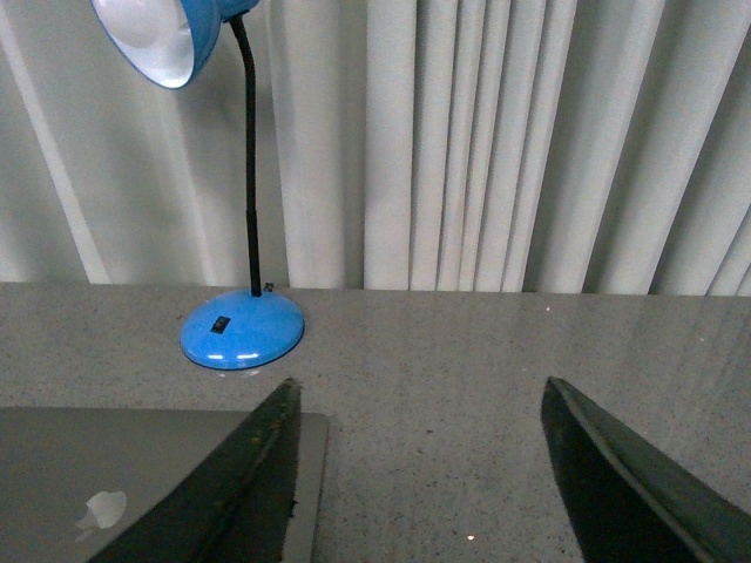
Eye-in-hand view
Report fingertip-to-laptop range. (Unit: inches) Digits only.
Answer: 15.1
